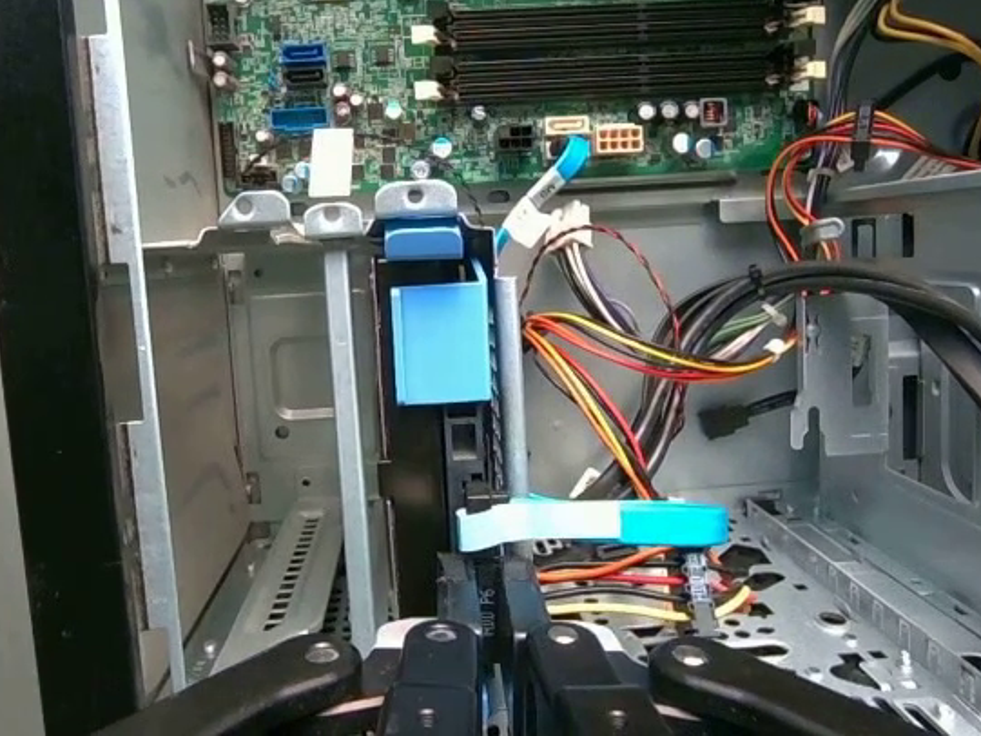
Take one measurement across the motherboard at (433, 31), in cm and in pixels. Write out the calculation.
Real size: about 23.8 cm
Edges: (207, 31), (811, 31)
Apparent size = 811 - 207 = 604 px
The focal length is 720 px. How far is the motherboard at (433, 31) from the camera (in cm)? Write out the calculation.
Distance = focal length * real size / apparent size = 720 * 23.8 / 604 = 28.4 cm
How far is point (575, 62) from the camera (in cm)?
28.3
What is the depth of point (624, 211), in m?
0.306
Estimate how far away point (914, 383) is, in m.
0.308
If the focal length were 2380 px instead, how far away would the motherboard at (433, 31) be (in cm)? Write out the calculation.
Distance = focal length * real size / apparent size = 2380 * 23.8 / 604 = 93.8 cm
